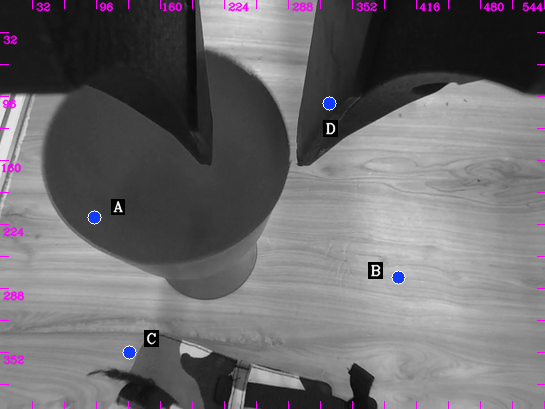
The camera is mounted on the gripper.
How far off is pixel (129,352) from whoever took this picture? approx. 243 mm
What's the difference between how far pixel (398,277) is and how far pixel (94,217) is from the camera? approx. 164 mm
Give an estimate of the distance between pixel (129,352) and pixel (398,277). approx. 200 mm
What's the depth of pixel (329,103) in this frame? approx. 94 mm
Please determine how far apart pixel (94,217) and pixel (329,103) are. approx. 80 mm
